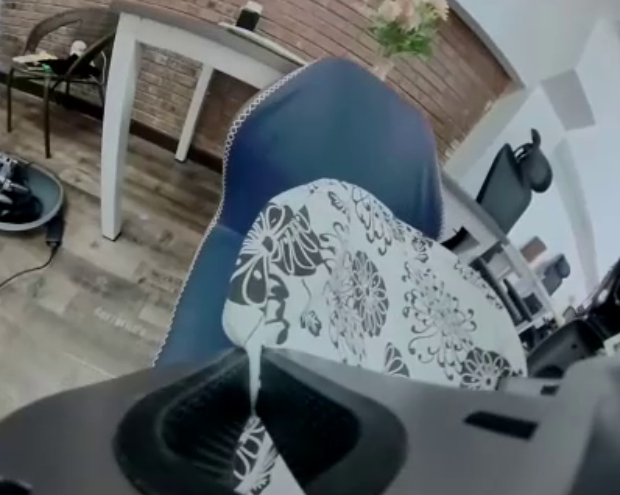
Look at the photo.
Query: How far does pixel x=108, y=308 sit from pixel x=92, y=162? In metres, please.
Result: Close to 0.756 m.
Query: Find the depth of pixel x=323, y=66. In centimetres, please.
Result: Around 34.2 cm.
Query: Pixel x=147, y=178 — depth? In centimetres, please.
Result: It's about 98.3 cm away.
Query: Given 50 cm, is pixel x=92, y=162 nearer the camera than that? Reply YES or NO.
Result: NO
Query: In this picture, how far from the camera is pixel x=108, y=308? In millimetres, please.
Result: The depth is 652 mm.
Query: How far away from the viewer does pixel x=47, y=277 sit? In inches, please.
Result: Approximately 20.5 in.
